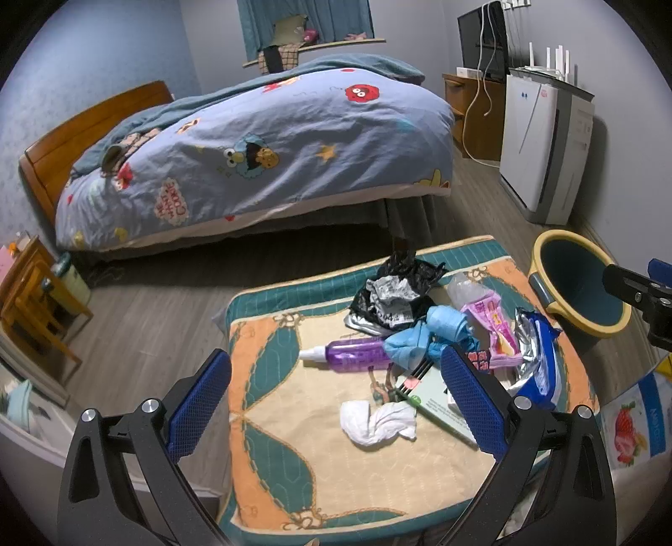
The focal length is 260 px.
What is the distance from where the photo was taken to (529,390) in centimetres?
20.3

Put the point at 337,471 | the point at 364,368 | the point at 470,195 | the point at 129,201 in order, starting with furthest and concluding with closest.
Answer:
the point at 470,195, the point at 129,201, the point at 364,368, the point at 337,471

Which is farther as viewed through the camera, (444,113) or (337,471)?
(444,113)

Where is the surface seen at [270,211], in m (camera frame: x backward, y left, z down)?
(-0.620, 0.164, -0.165)

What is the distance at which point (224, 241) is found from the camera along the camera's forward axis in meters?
0.99

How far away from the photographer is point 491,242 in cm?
43.7

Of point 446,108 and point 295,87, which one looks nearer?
point 446,108

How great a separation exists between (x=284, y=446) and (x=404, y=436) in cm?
14.4

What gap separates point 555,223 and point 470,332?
946 mm

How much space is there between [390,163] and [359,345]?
36.4 cm

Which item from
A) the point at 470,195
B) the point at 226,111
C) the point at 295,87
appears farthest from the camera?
the point at 470,195

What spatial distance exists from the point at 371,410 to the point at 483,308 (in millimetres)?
197

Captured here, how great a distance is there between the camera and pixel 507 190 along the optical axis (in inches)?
38.35

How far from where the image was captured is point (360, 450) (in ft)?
0.82

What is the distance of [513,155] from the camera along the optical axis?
838mm

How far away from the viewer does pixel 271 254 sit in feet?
2.90

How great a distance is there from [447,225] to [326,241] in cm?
44.4

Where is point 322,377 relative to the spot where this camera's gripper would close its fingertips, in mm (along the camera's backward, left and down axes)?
(-195, 18, 98)

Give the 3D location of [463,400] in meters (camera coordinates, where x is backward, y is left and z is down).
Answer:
(-0.083, -0.049, 0.047)

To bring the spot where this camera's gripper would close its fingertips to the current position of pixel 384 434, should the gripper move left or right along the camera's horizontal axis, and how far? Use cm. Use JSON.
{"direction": "right", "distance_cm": 5.4}

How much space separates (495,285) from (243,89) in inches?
36.63

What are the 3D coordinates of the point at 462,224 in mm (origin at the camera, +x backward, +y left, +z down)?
(-855, -463, -196)

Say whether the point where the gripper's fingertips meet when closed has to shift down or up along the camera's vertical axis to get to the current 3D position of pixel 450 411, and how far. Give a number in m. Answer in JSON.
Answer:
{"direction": "down", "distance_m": 0.118}

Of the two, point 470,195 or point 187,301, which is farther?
point 470,195

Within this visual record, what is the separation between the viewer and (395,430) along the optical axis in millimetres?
255

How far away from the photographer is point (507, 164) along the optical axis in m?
0.92

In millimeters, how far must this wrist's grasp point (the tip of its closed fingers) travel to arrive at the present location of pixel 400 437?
209
